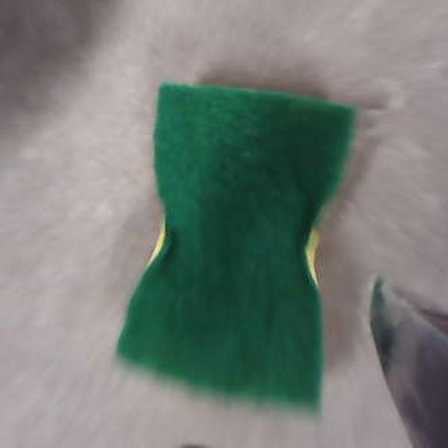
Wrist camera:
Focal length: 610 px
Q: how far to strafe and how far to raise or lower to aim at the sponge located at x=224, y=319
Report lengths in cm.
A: right by 1.3 / down by 4.1
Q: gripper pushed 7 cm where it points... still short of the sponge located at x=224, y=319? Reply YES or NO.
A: NO
